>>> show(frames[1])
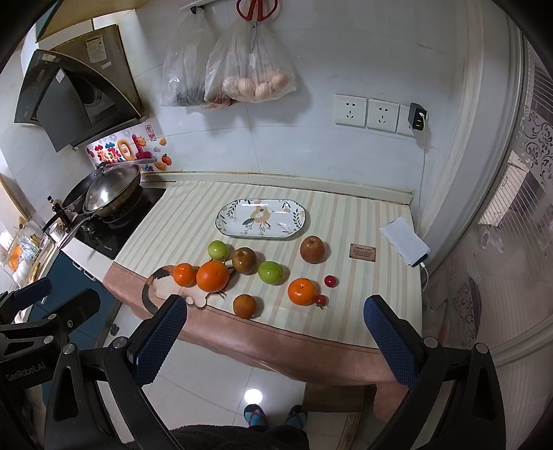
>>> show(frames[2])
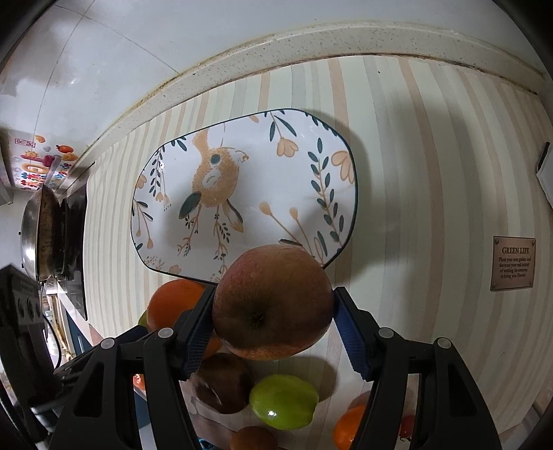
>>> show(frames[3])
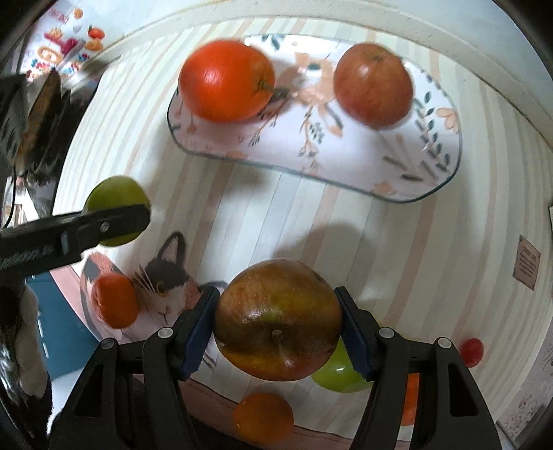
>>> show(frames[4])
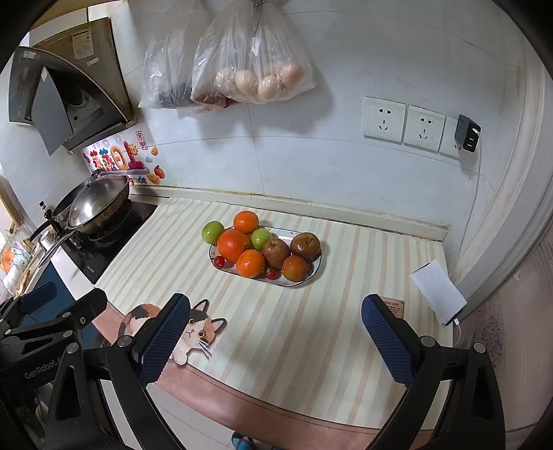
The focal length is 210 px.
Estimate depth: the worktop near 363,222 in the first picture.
617mm
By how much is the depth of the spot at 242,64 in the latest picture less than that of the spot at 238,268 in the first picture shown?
227mm
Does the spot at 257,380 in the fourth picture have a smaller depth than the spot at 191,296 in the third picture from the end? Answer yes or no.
no
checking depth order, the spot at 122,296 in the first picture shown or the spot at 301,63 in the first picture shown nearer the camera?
the spot at 301,63 in the first picture shown
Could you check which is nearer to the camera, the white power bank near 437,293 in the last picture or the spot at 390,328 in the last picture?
the spot at 390,328 in the last picture
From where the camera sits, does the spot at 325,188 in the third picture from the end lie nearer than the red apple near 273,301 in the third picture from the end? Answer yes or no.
no
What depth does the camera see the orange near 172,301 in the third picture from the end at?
159mm
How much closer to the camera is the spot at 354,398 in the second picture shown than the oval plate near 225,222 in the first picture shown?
513mm
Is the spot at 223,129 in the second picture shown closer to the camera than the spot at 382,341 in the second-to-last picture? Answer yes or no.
no
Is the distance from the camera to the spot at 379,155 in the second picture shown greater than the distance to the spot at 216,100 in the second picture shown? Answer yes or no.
no
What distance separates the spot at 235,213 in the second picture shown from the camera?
202mm
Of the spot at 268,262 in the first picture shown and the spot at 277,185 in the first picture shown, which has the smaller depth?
the spot at 268,262 in the first picture shown
